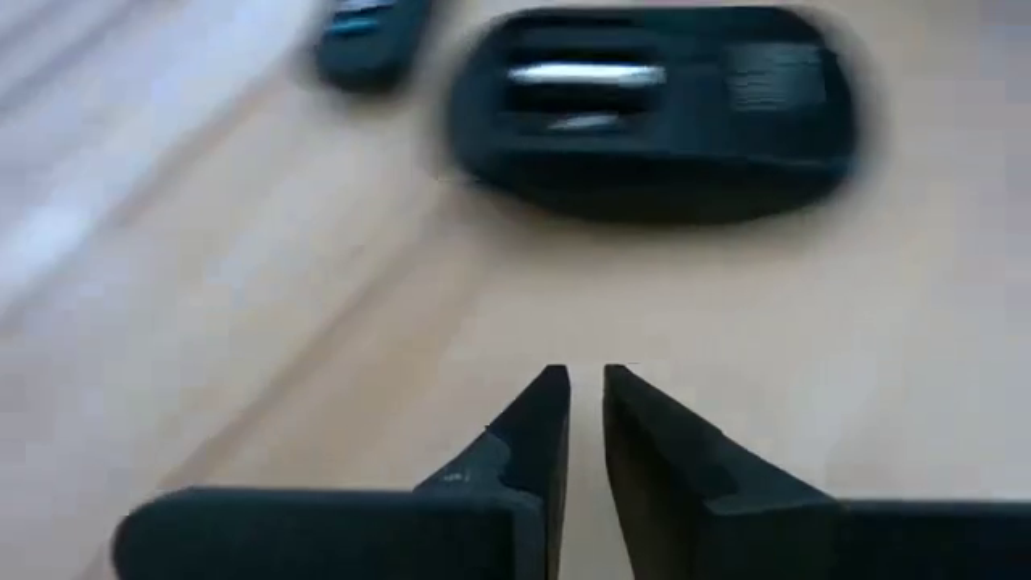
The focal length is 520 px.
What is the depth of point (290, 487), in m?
0.125
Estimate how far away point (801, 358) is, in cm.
12.1
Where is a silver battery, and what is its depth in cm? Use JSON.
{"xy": [545, 73], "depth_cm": 13.6}
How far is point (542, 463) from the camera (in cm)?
6.4
